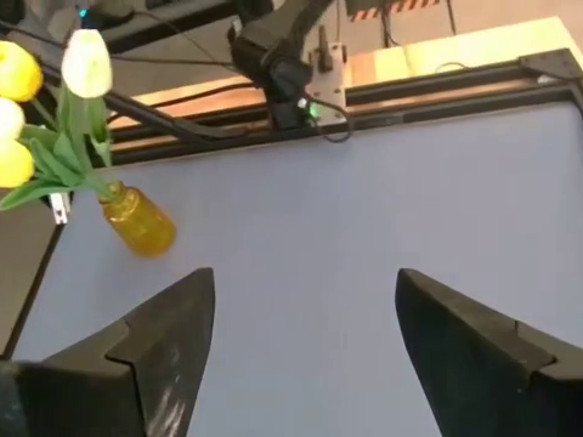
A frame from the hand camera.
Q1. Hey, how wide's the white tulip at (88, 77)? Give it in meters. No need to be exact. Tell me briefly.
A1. Looks like 0.03 meters.

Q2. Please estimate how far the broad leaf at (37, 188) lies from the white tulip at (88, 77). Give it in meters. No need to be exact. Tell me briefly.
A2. About 0.12 meters.

